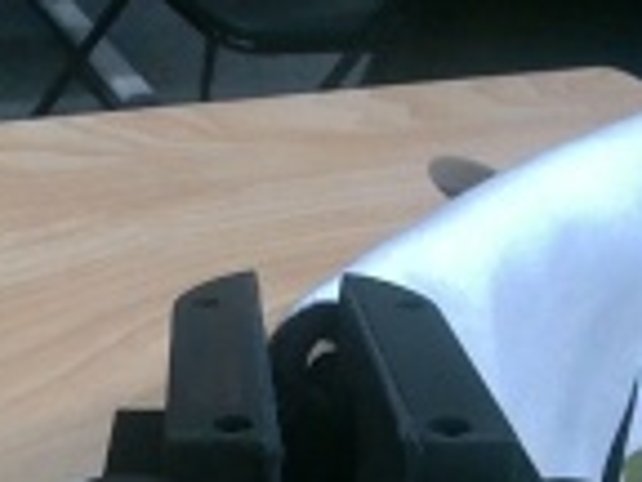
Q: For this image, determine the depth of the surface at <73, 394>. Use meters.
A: about 0.273 meters
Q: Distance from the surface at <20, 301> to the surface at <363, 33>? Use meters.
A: about 1.073 meters
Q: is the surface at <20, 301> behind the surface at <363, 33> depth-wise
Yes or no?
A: no
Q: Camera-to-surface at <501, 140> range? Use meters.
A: about 0.516 meters
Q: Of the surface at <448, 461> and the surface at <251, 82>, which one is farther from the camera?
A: the surface at <251, 82>
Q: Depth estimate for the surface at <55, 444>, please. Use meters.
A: about 0.256 meters
